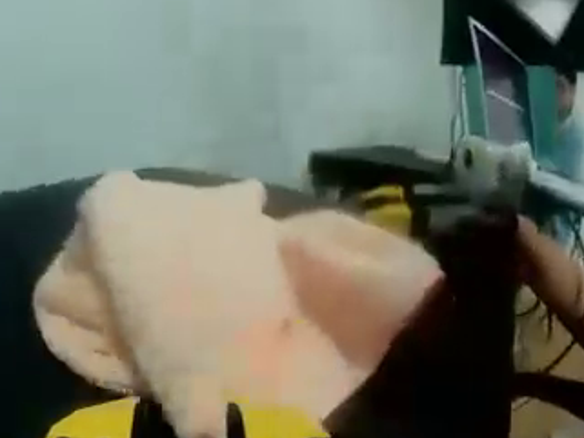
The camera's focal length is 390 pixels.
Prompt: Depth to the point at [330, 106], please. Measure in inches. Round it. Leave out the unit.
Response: 50

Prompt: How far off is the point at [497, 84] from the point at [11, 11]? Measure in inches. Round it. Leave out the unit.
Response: 31

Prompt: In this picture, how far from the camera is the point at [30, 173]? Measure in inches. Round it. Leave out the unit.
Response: 21

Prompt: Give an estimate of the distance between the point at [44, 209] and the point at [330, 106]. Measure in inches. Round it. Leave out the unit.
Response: 40

